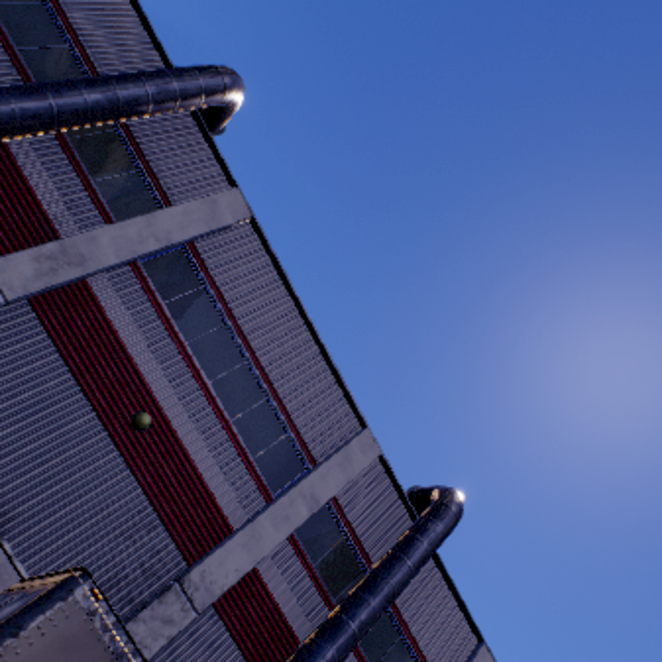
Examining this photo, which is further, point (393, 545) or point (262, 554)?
point (393, 545)

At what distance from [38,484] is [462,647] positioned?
44.9ft

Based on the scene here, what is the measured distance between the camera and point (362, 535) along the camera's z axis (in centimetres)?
1772

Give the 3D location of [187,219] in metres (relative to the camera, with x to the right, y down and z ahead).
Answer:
(-3.85, -2.88, 17.16)

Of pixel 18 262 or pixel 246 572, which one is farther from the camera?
pixel 246 572

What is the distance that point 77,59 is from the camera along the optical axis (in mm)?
16916

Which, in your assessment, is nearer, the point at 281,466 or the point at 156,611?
the point at 156,611

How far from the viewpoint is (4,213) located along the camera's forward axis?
46.8 ft

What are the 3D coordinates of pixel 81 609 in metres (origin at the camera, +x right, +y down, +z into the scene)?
(-2.38, 2.66, 5.71)

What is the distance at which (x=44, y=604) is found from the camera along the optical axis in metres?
5.56

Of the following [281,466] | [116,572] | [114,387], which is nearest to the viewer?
[116,572]

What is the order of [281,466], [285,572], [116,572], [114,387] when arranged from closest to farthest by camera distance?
1. [116,572]
2. [114,387]
3. [285,572]
4. [281,466]

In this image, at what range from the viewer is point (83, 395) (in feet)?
45.8

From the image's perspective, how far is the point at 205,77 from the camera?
16.9 meters

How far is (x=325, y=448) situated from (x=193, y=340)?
485 centimetres

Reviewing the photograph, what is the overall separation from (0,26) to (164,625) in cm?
1441

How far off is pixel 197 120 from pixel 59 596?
15508mm

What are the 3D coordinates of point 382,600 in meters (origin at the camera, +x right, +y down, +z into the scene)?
(1.24, 6.74, 15.00)

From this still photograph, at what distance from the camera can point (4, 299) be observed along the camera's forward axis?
44.0 feet

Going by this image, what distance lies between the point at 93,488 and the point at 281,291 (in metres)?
7.94

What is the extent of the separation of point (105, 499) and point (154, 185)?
27.3ft

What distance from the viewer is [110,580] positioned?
510 inches

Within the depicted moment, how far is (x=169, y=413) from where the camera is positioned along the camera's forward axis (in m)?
15.1
